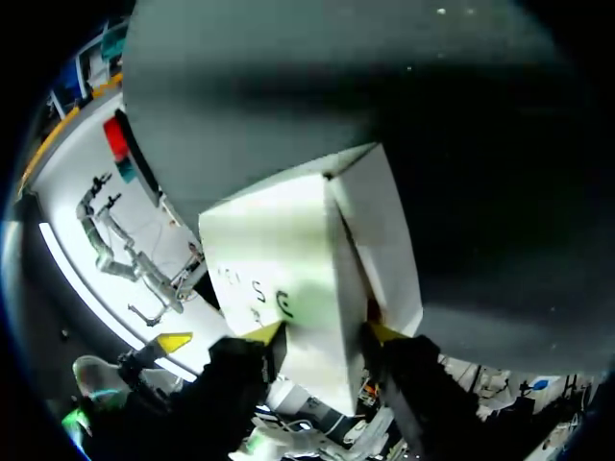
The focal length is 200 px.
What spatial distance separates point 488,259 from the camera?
0.080 metres

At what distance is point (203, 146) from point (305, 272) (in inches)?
7.20

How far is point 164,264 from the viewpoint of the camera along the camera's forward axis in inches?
92.37

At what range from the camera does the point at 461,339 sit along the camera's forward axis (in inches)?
5.60

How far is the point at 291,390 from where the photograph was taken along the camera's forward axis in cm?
411.7

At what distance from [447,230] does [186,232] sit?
3.251 meters

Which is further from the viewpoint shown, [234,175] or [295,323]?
[234,175]

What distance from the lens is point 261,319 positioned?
0.142 metres

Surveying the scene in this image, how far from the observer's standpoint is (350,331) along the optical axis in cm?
9.2

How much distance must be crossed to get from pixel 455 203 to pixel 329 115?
71 millimetres

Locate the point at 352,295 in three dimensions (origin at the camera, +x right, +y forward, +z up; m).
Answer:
(0.014, 0.087, -0.022)

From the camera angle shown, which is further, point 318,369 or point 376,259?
point 318,369

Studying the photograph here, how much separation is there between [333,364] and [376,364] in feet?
0.103

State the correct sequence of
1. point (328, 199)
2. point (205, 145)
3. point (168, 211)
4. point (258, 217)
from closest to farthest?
point (328, 199) < point (258, 217) < point (205, 145) < point (168, 211)

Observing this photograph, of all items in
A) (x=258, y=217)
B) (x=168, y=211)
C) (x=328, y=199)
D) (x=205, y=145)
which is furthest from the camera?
(x=168, y=211)

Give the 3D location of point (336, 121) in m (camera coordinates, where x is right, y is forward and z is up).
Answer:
(0.008, 0.082, 0.059)

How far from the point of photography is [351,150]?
0.086 meters

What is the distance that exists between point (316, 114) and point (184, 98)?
0.163m

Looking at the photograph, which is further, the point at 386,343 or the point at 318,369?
the point at 318,369

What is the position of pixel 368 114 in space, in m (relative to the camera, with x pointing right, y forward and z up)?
(0.020, 0.071, 0.056)

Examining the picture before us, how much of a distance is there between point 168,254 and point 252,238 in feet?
10.470

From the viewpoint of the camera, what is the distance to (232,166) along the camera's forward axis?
6.38 inches

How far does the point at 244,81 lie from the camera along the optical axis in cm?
8.6
